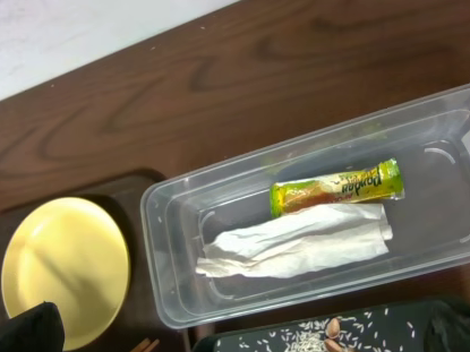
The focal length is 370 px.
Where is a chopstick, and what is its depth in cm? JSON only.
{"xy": [141, 351], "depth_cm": 42.1}
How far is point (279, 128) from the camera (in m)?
0.426
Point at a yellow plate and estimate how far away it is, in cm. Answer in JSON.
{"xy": [67, 255], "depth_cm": 47.3}
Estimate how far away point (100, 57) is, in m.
0.513
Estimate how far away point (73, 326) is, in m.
0.452
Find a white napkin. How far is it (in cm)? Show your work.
Location: (331, 235)
Edge pixels: (197, 265), (386, 222)
Apparent size = √((386 − 197)² + (265 − 222)²) = 194 px
Real size ≈ 19.4 cm
Distance from the camera = focal length × real size ÷ apparent size = 370 × 19.4 ÷ 194 = 37.0 cm
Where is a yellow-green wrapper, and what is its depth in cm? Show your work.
Location: (374, 182)
Edge pixels: (270, 197), (402, 177)
Apparent size = √((402 − 270)² + (197 − 177)²) = 134 px
Real size ≈ 13.0 cm
Distance from the camera = focal length × real size ÷ apparent size = 370 × 13.0 ÷ 134 = 35.9 cm
